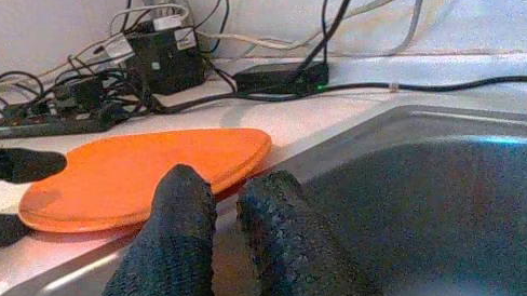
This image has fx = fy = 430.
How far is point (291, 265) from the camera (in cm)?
6.8
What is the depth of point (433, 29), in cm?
45.7
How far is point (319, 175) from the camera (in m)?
0.35
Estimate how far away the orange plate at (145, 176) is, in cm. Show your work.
True size ~ 21.9 cm
Opposite edges: (23, 198), (265, 155)
Apparent size = sqrt((265 - 23)**2 + (198 - 155)**2) = 246 px
Depth = focal length * true size / apparent size = 430 * 21.9 / 246 = 38.3 cm
